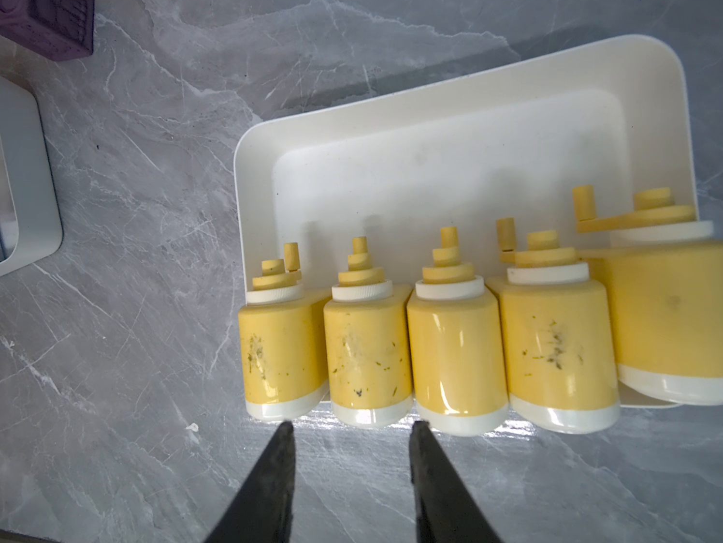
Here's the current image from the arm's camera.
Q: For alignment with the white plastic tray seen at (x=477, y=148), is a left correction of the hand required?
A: no
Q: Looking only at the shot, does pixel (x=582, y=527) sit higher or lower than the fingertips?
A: lower
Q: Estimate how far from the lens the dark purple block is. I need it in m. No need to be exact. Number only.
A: 0.29
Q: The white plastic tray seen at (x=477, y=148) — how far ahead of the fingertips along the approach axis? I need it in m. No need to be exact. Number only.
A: 0.18
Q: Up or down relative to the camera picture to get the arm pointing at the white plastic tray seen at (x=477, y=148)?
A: up
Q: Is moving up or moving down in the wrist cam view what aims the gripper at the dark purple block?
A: up
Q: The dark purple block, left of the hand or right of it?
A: left
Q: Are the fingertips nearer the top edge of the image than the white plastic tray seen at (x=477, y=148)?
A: no
